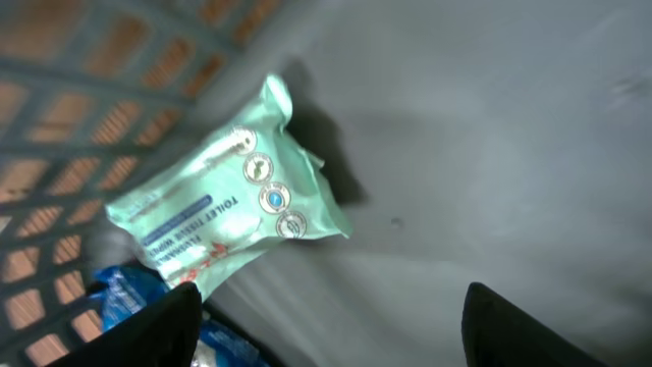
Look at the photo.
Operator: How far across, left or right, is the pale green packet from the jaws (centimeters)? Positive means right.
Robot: -3.8
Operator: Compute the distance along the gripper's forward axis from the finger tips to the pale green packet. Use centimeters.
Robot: 6.3
